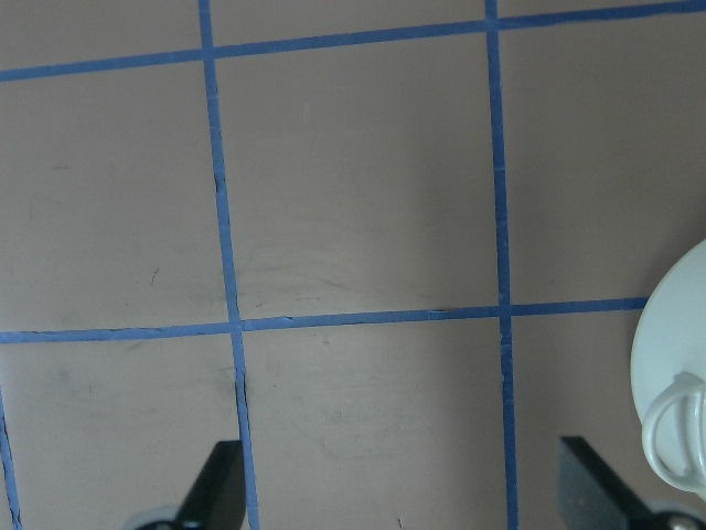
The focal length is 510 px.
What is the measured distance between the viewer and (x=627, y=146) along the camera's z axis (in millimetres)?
420

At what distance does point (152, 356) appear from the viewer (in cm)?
47.0

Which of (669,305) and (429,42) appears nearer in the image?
(669,305)

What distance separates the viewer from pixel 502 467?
456 millimetres

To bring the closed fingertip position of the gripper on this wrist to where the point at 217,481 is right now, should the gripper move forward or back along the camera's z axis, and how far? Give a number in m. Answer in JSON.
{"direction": "back", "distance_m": 0.040}

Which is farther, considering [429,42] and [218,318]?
[218,318]

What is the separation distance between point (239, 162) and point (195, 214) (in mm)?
61

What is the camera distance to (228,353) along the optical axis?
1.523ft

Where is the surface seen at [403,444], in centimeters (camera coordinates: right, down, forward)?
(4.1, 16.3, 46.1)

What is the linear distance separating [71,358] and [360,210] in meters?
0.304

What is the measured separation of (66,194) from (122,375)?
17.3cm

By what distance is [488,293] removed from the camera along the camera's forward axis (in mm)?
441

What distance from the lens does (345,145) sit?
43.7 centimetres

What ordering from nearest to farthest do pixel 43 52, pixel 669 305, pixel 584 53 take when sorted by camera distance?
1. pixel 669 305
2. pixel 584 53
3. pixel 43 52

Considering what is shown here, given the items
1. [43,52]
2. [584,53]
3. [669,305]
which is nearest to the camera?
[669,305]

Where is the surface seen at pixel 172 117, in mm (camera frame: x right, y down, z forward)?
(-162, -128, 445)

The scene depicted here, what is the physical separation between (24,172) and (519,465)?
51.7 cm

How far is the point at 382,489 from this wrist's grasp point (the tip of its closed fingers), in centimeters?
34.1

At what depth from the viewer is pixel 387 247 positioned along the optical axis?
1.454 feet

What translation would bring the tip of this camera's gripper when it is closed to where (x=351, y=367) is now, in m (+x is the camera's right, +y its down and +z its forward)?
(-0.018, 0.034, 0.297)

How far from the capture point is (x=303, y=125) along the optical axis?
0.437 metres

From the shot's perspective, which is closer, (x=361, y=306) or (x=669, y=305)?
(x=669, y=305)

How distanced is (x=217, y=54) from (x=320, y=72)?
3.54 inches

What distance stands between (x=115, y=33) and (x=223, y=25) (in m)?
0.096

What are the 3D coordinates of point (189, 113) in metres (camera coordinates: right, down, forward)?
(-0.147, -0.131, 0.444)

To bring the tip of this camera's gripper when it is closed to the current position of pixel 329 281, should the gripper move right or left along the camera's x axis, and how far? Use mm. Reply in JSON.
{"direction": "left", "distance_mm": 37}

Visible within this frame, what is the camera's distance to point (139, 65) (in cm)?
44.3
